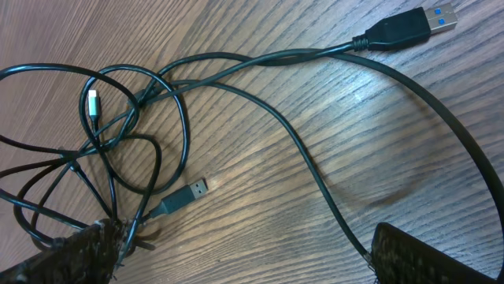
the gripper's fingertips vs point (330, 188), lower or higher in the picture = lower
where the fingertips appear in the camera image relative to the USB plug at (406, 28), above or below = below
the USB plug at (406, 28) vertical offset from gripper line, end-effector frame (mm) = up: 69
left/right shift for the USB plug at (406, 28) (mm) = right: 82
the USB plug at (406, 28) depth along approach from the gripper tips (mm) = 74
